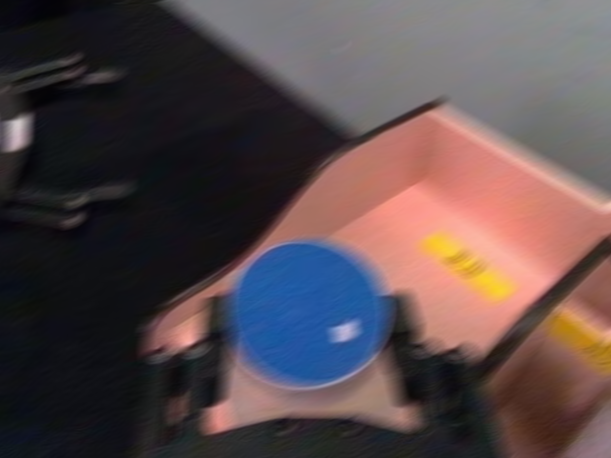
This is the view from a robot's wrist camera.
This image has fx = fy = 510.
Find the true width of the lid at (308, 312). 4.5 cm.
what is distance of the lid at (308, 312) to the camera 14.3 cm.
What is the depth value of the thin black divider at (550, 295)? 18.8 cm.
